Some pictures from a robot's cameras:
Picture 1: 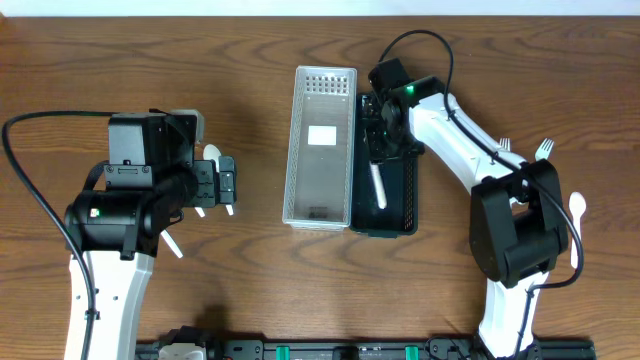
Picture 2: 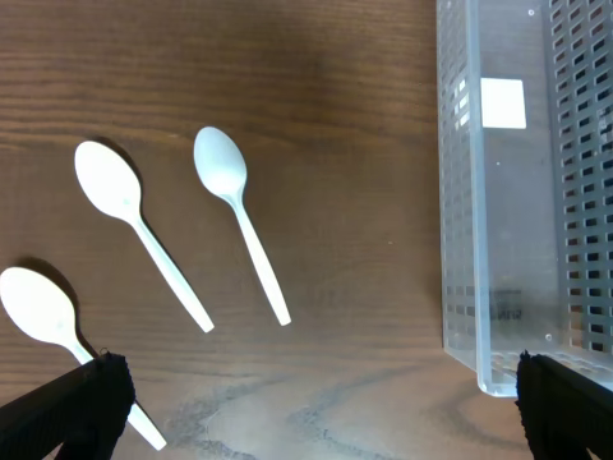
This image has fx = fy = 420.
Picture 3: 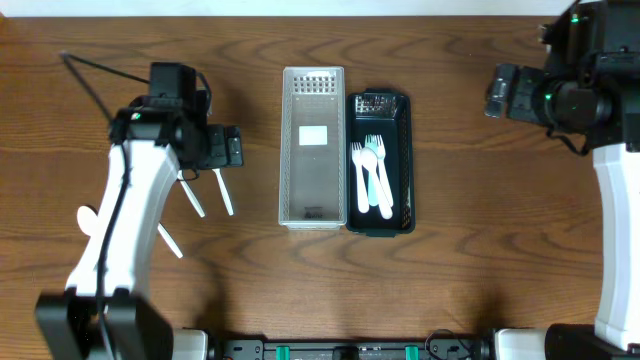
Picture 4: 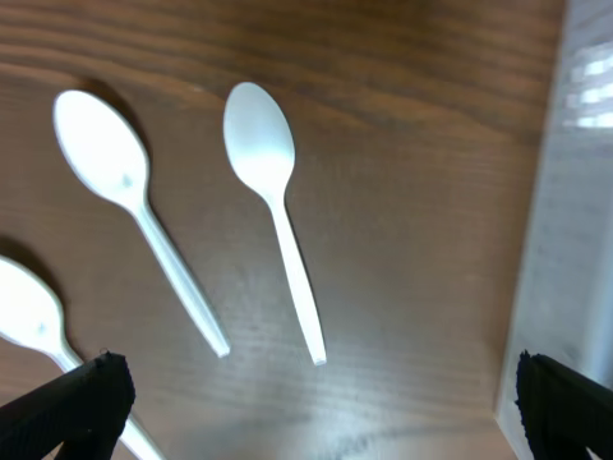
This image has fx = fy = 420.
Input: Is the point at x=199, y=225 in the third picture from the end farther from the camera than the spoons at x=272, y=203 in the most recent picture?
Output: yes
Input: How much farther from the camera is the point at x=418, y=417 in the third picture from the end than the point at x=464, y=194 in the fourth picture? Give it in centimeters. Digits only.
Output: 7.9
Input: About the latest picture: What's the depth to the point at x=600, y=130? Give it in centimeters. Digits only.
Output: 23.5
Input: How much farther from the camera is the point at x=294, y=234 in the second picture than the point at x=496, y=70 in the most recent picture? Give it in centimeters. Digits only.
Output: 10.1
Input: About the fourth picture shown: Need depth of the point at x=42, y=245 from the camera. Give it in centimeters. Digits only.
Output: 24.3
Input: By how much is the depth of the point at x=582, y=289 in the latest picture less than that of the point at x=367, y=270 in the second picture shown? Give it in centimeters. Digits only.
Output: 8.2
